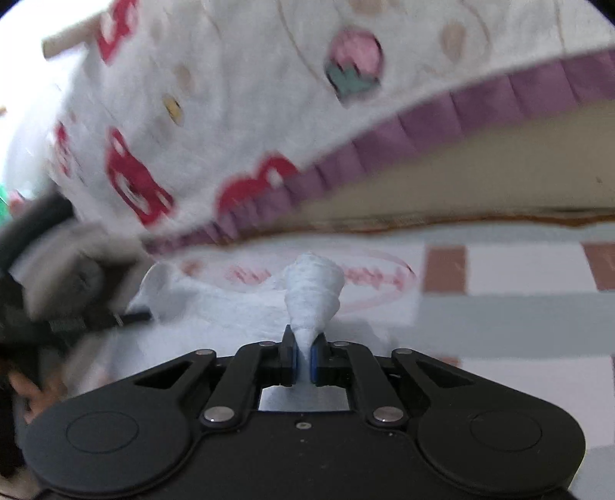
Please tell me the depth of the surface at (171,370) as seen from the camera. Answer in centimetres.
7.5 centimetres
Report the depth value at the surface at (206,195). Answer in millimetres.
472 millimetres
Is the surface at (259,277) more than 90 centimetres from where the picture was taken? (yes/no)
No
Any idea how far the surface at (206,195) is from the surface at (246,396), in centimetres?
46.2 centimetres
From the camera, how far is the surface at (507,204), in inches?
10.5 inches
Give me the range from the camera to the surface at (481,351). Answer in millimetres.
185 millimetres
